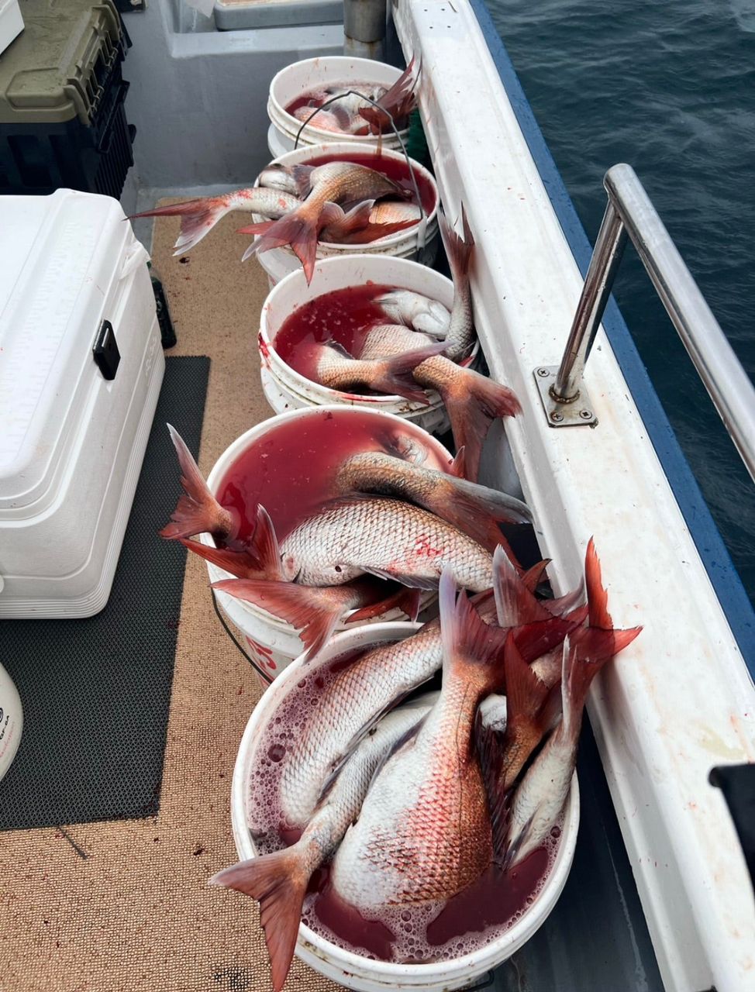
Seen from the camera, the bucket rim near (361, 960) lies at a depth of 76 cm.
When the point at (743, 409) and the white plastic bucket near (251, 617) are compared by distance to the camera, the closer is the point at (743, 409).
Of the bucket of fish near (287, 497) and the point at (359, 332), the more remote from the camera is the point at (359, 332).
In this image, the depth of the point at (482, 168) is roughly 132 cm.
